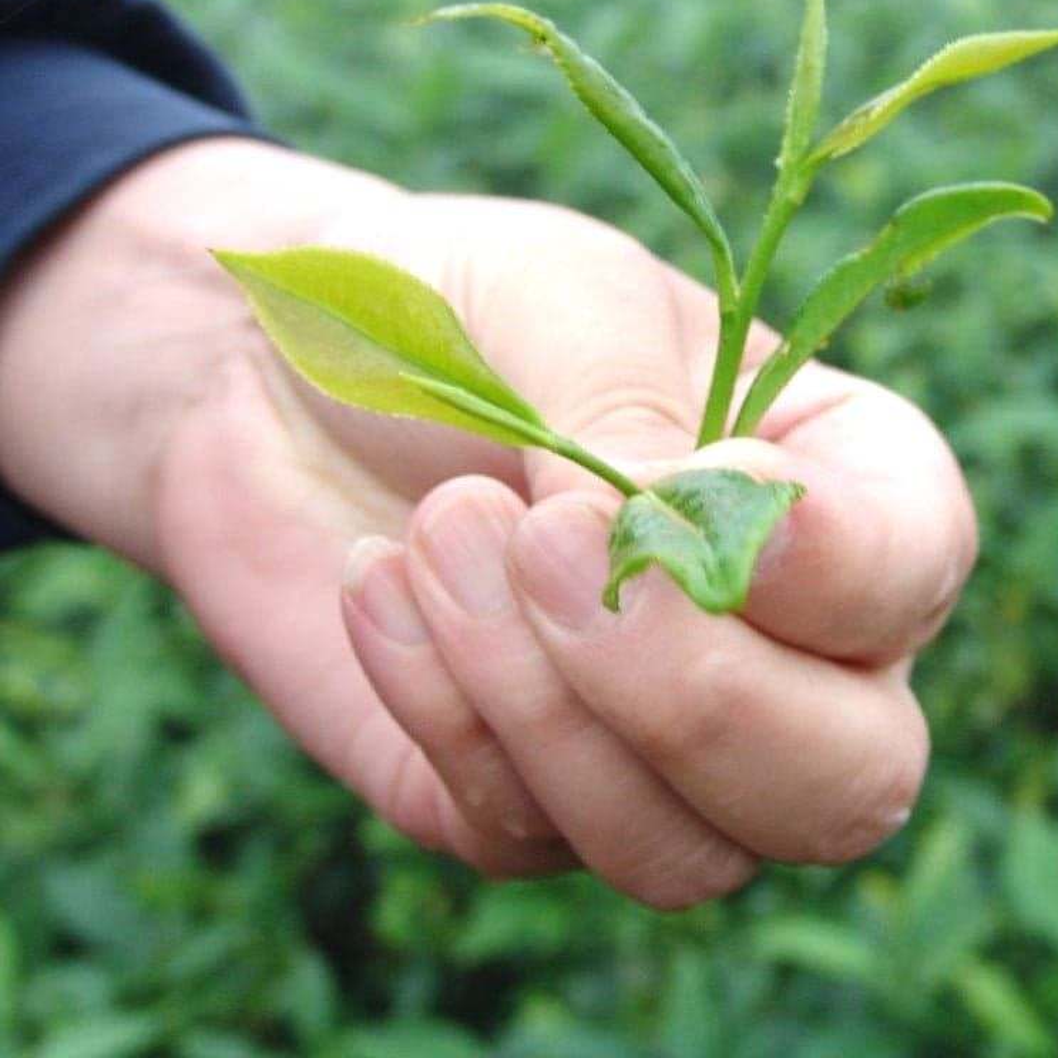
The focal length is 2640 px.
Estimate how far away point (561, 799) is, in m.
0.330
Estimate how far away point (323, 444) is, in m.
0.395
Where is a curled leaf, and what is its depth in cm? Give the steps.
Pixel: (379, 341)
Edge pixels: (217, 252), (541, 435)
Size in pixels = √((541 - 217)² + (435 - 252)²) = 372 px
Real size ≈ 3.8 cm
Distance = focal length · real size / size in pixels = 2640 · 3.8 / 372 = 27.0 cm
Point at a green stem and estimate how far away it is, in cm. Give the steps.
Pixel: (749, 304)
Edge pixels: (701, 443), (792, 173)
Size in pixels = √((792 - 701)² + (443 - 173)²) = 285 px
Real size ≈ 3.1 cm
Distance = focal length · real size / size in pixels = 2640 · 3.1 / 285 = 28.7 cm
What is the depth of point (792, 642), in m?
0.322
